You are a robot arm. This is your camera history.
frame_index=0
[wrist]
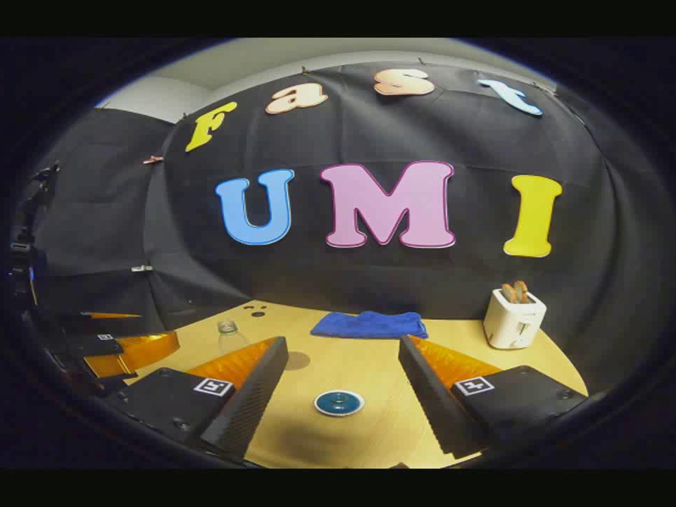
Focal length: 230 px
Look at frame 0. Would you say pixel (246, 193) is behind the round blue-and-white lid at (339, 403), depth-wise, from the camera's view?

yes

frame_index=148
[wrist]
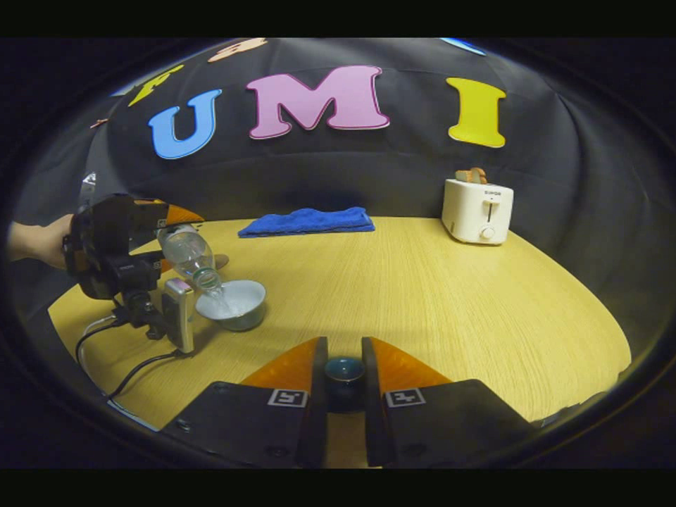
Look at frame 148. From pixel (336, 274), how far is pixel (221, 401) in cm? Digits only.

31.4

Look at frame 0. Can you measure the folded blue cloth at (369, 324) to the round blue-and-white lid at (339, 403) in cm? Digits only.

36.3

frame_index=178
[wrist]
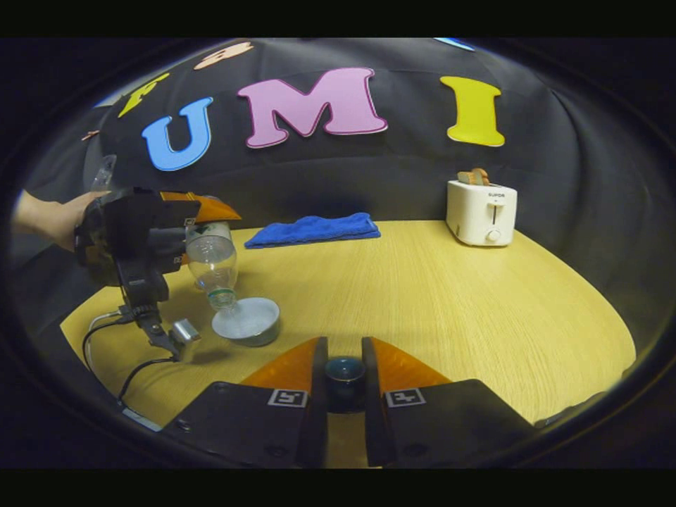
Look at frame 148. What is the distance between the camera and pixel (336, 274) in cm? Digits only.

36.8

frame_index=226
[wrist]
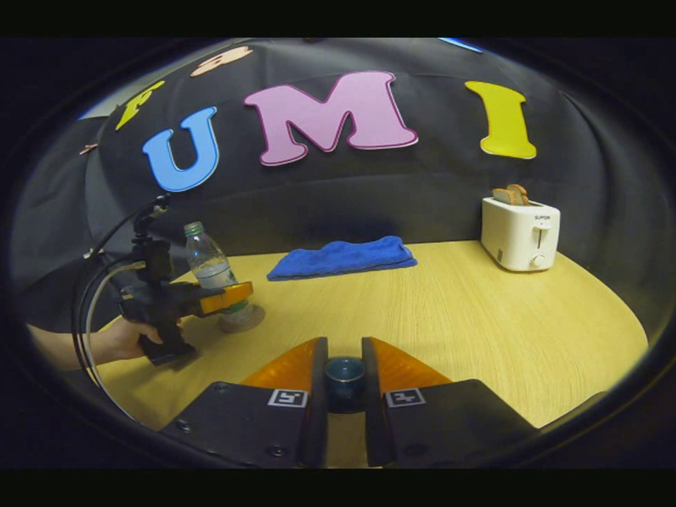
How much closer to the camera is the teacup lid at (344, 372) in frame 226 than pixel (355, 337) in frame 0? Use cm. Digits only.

52.4

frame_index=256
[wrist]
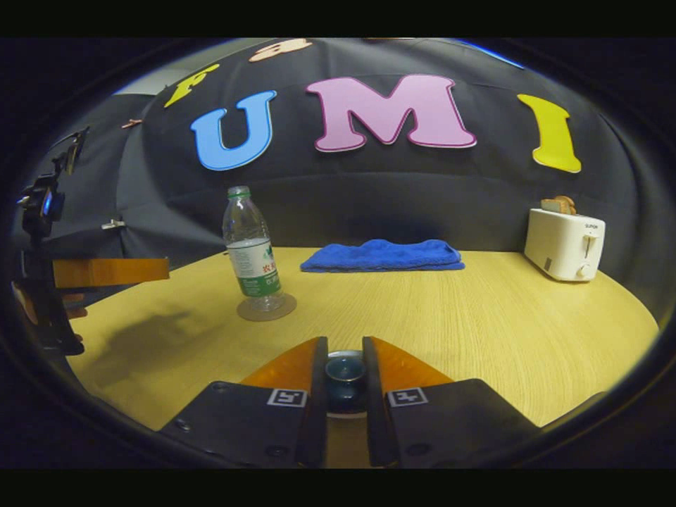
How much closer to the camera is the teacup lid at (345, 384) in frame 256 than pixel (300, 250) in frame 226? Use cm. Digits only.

54.7

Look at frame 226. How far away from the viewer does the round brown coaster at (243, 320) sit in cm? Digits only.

36.6

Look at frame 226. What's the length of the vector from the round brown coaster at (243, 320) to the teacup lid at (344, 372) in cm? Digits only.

32.4

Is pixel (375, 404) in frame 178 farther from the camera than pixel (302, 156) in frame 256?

no

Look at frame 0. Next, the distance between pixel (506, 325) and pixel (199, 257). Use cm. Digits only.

119.3

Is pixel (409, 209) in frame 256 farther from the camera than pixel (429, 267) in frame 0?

no

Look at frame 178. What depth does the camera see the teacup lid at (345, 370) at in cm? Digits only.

10.2

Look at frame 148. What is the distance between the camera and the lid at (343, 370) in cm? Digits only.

10.3

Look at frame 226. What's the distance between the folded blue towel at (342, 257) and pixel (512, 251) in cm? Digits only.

39.1

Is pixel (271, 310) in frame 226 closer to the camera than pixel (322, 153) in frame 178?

yes

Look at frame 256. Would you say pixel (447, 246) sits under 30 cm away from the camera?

no

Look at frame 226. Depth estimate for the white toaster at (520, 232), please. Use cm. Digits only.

31.1

